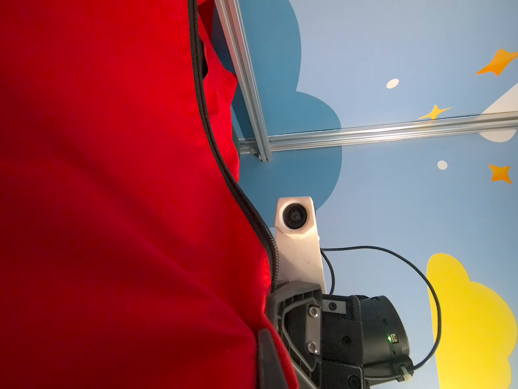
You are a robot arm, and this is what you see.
What lateral and vertical jog brings the TCP onto the line toward the black zipper seen at x=258, y=226?
[A] right 0.1 in; up 1.3 in
[B] right 0.1 in; down 1.3 in

[A]

how far forward must the claw go to be level with the black zipper seen at x=258, y=226
[A] 1.2 in
[B] 2.1 in

[A]

